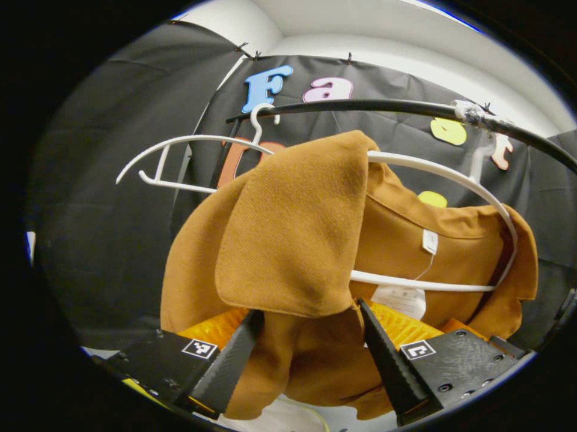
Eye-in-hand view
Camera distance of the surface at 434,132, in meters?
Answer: 0.505 meters
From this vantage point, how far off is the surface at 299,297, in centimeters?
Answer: 8.6 centimeters
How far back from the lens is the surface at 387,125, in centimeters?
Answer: 58.0 centimeters
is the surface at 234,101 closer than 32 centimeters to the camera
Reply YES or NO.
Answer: NO
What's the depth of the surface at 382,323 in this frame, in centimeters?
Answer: 8.7 centimeters
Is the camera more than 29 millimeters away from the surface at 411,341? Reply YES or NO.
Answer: YES
